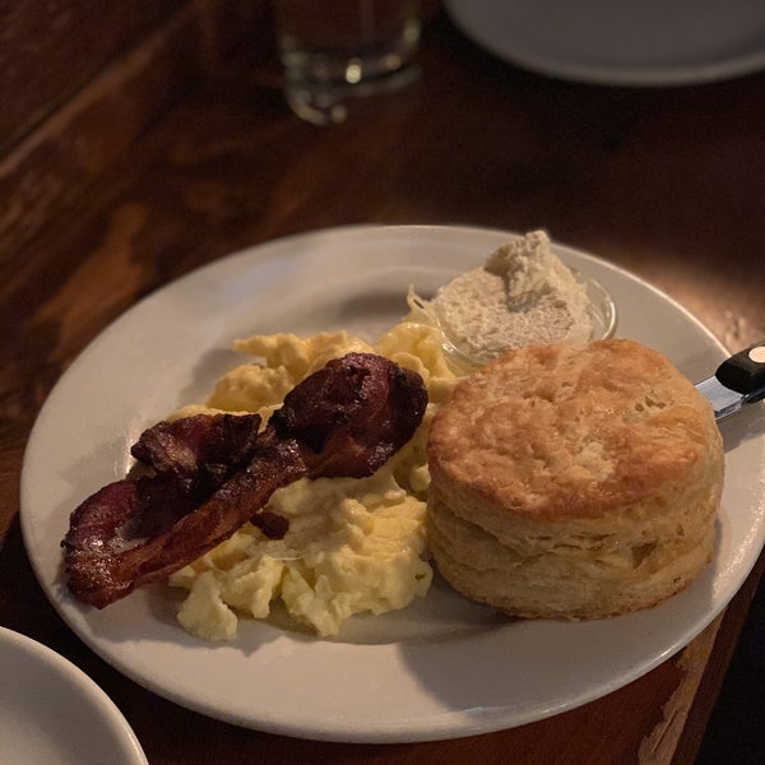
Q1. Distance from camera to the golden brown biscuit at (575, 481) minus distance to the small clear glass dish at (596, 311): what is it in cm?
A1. -11.6 cm.

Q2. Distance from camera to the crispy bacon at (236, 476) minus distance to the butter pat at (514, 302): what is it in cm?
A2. -7.8 cm.

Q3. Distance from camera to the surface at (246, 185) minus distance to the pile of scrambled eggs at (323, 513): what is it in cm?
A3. 21.1 cm.

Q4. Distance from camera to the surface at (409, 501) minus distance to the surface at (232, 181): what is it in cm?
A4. -20.9 cm.

